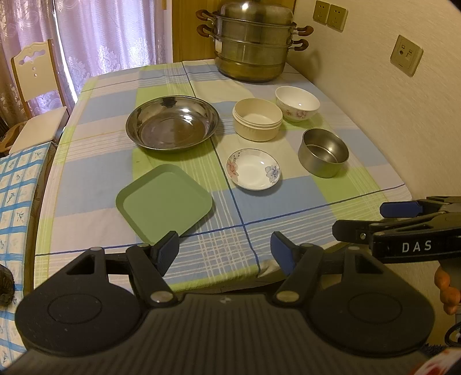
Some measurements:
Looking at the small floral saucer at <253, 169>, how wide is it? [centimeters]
10.6 cm wide.
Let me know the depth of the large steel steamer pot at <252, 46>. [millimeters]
About 566 mm.
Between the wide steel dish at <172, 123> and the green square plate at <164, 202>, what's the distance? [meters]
About 0.225 m.
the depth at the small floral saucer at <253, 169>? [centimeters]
Approximately 43.5 cm.
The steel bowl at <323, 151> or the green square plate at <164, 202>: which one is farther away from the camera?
It would be the steel bowl.
